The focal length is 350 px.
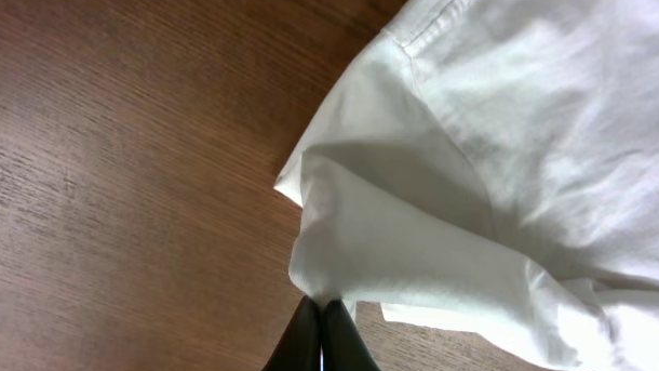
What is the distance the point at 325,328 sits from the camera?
77mm

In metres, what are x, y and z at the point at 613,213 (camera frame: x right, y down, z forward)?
(0.138, 0.014, 0.170)

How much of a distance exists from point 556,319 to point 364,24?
0.576 ft

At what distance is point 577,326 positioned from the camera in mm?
183

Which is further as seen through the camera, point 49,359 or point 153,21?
point 49,359

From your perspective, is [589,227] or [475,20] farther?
[589,227]

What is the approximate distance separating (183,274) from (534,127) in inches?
7.15

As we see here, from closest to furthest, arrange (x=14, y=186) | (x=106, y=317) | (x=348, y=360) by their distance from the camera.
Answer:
(x=348, y=360) < (x=14, y=186) < (x=106, y=317)

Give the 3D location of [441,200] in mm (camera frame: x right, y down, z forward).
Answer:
(53, 7, 166)

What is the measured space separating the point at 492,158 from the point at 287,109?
3.73 inches

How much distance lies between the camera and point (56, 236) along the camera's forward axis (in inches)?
6.66

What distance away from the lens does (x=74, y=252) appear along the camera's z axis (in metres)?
0.172

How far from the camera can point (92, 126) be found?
0.151m

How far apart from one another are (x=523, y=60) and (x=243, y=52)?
114mm

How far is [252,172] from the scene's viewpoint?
15.9 centimetres

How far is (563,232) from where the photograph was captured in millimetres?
173

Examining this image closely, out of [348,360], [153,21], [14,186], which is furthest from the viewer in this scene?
[14,186]

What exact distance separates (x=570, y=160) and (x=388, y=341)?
0.130 metres

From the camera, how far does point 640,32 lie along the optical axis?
14.2 centimetres

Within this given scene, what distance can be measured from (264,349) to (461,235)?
12.5 centimetres

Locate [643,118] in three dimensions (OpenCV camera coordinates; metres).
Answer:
(0.137, -0.029, 0.154)

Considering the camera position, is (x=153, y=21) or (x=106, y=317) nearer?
(x=153, y=21)

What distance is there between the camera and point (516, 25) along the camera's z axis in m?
0.139
